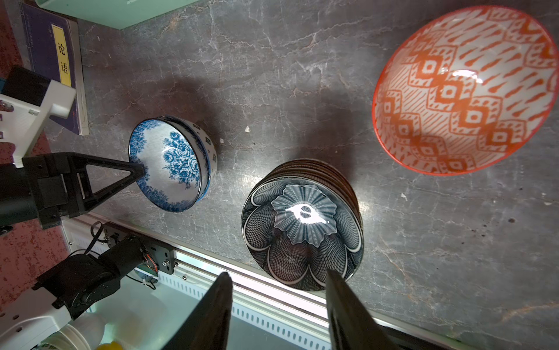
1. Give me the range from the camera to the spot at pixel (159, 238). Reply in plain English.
The spot at pixel (159, 238) has a depth from the camera of 42 cm.
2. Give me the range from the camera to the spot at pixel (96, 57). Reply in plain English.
The spot at pixel (96, 57) has a depth from the camera of 33 cm.
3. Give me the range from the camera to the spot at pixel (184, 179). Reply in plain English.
The spot at pixel (184, 179) has a depth from the camera of 30 cm.
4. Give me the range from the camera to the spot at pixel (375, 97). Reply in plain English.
The spot at pixel (375, 97) has a depth from the camera of 17 cm.
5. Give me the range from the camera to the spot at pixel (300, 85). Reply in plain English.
The spot at pixel (300, 85) has a depth from the camera of 24 cm.
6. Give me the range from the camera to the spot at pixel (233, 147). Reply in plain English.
The spot at pixel (233, 147) has a depth from the camera of 30 cm.
